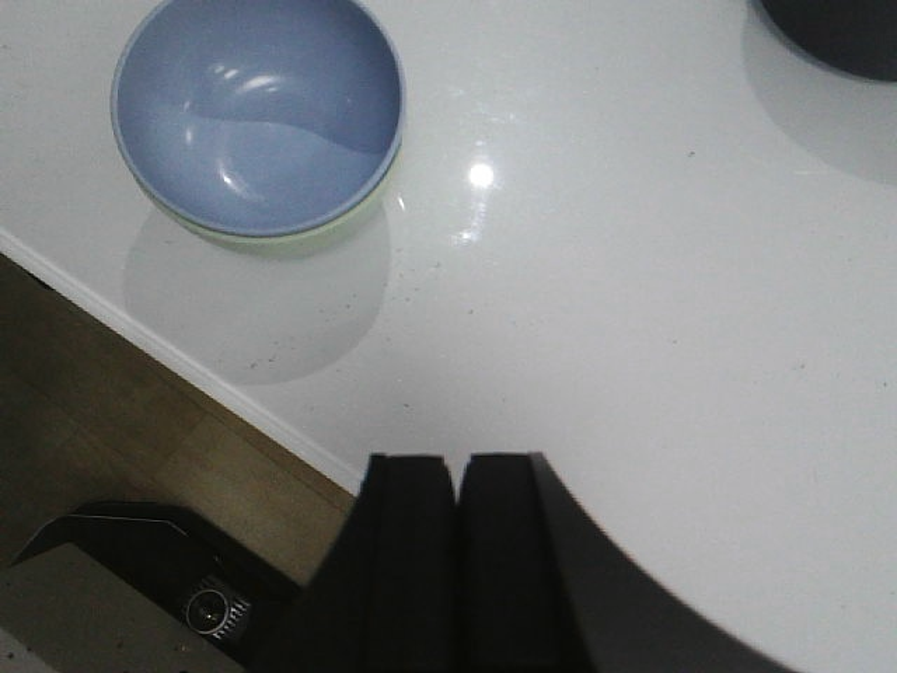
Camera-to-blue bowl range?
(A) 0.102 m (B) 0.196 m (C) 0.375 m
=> (C)
